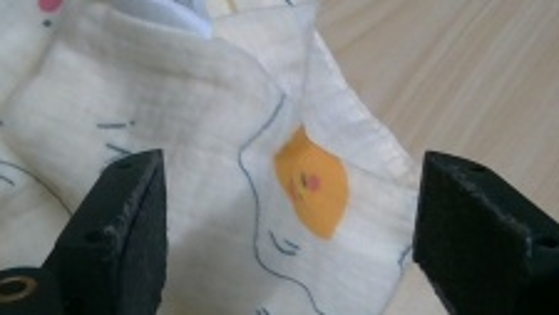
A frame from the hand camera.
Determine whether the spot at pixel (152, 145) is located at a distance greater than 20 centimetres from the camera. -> no
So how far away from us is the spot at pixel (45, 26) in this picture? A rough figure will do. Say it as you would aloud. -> sixteen centimetres
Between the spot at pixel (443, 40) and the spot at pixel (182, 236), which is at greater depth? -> the spot at pixel (443, 40)
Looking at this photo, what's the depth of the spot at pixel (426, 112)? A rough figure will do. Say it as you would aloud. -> twenty-three centimetres
